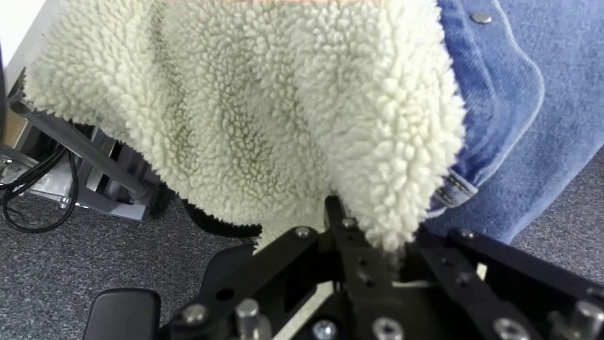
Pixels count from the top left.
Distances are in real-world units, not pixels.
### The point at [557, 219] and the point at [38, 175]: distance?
182cm

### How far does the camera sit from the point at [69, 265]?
102cm

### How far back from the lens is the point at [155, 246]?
107cm

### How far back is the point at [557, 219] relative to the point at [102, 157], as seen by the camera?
62cm

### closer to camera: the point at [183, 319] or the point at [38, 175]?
the point at [183, 319]

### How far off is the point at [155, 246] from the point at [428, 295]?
113cm

